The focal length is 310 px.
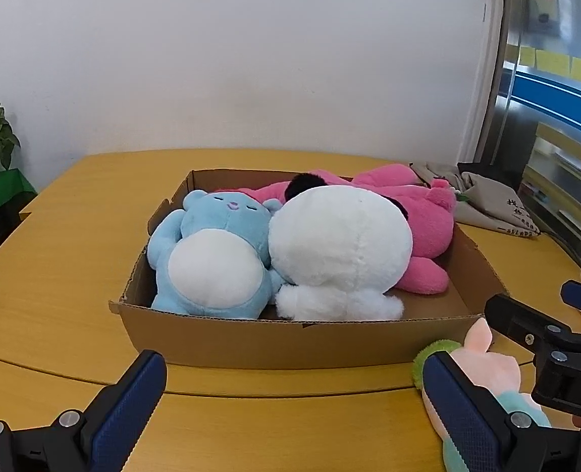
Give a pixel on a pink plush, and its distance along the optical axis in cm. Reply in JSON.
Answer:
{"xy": [426, 227], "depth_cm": 44.7}

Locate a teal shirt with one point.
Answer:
(516, 402)

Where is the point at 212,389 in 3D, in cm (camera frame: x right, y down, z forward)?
(-8.4, 16.2, 29.7)

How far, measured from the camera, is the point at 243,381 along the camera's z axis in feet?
1.016

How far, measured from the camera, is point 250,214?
0.363 meters

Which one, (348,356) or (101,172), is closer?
(348,356)

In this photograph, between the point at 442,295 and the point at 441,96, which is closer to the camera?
the point at 442,295

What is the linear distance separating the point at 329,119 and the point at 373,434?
0.860 m

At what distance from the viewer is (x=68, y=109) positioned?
31.49 inches

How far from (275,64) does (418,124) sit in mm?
494

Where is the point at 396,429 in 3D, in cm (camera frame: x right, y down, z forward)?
(11.2, 20.1, 26.9)

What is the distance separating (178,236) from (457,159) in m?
1.017

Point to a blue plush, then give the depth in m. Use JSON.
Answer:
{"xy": [211, 257], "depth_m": 0.313}

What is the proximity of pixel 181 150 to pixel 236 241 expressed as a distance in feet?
2.325

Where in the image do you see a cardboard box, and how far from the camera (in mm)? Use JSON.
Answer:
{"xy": [248, 343], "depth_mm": 288}

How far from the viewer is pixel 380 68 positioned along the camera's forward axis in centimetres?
82.5

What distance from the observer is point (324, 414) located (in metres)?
0.285

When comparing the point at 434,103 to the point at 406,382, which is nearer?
the point at 406,382

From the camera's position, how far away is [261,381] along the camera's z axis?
12.31 inches

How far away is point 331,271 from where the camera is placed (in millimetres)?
310

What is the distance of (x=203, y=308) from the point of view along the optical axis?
1.006 feet
